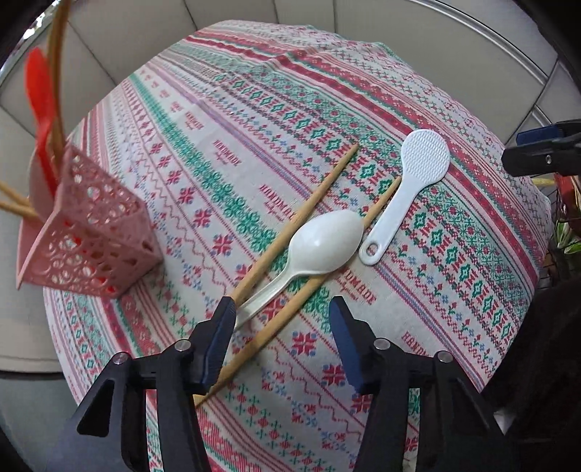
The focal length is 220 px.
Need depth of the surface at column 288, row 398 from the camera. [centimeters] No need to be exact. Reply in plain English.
The camera sees the surface at column 288, row 398 at a depth of 12 cm.
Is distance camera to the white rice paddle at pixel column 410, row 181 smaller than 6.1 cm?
No.
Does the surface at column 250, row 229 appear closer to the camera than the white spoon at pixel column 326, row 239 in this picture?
No.
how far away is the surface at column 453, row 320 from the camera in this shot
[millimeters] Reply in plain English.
The surface at column 453, row 320 has a depth from the camera of 117 mm.
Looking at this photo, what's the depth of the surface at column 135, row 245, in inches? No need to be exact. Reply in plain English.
The estimated depth of the surface at column 135, row 245 from the camera is 5 in.
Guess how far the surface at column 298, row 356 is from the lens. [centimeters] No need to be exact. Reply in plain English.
The distance between the lens and the surface at column 298, row 356 is 13 cm.
